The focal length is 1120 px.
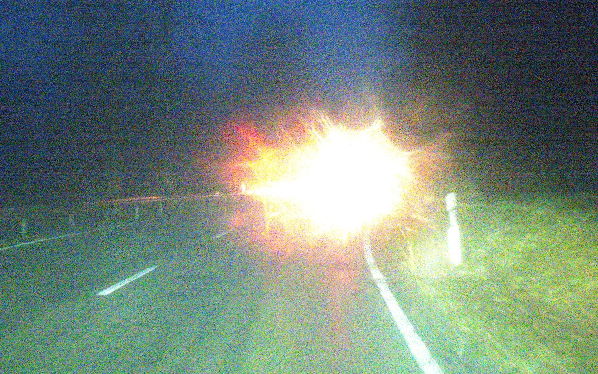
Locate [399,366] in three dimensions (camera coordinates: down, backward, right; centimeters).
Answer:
(144, -910, 81)

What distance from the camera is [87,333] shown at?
1078 centimetres

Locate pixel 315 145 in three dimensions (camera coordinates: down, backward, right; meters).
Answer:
(-1.16, -31.26, 0.46)

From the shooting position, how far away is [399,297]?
1368cm

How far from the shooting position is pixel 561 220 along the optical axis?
15.1 m

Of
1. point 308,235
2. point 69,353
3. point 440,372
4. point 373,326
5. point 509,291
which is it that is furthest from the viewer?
point 308,235

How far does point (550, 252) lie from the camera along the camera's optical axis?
13.6 m

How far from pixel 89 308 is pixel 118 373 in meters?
4.10

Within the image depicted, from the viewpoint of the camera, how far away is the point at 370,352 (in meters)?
9.55

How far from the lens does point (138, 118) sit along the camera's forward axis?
153 ft

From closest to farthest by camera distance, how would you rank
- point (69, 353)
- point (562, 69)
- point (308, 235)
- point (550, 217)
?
point (69, 353)
point (550, 217)
point (562, 69)
point (308, 235)

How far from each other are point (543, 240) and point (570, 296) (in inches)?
149

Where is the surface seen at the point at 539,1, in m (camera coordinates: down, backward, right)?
(-4.83, -29.57, 6.31)

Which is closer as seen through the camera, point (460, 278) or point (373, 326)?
point (373, 326)

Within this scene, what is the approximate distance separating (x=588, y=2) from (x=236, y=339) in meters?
18.5

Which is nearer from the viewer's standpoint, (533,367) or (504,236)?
(533,367)

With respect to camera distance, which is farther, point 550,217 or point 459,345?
point 550,217

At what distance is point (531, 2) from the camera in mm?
29580

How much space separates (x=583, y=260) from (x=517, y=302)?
989 mm

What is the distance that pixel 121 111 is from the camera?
4671cm

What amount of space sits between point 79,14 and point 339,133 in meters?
18.6

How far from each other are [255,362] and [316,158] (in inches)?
876

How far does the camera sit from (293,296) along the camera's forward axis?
45.0ft
